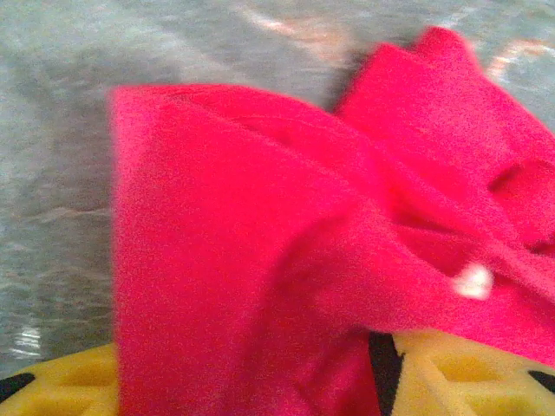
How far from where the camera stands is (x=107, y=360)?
72mm

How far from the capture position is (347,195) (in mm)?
91

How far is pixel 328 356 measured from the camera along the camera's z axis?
9.5 cm

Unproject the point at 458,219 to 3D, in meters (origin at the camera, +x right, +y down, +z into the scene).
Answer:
(0.059, 0.003, 0.108)

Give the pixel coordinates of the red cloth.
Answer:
(260, 243)

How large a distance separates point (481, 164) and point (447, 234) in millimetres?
28

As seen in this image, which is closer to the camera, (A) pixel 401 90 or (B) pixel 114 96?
(B) pixel 114 96

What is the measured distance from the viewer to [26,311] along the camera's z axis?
8.2 cm

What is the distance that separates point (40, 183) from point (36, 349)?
4.3cm

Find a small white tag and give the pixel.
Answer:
(474, 281)

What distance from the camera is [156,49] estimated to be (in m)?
0.078

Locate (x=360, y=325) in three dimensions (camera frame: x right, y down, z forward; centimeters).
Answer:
(2.4, 3.2, 9.2)

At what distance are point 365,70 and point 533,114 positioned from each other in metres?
0.089

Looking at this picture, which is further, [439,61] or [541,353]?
[541,353]

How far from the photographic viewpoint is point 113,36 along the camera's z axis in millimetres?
74

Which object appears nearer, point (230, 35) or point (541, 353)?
point (230, 35)

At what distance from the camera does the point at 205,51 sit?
0.083 m

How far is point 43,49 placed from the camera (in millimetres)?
70

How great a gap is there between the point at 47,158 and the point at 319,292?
0.073 metres
